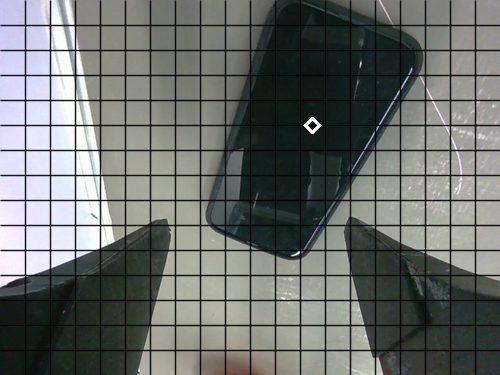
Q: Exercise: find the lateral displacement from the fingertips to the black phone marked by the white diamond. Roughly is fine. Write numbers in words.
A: right by three centimetres
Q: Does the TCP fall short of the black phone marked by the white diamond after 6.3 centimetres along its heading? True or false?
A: false
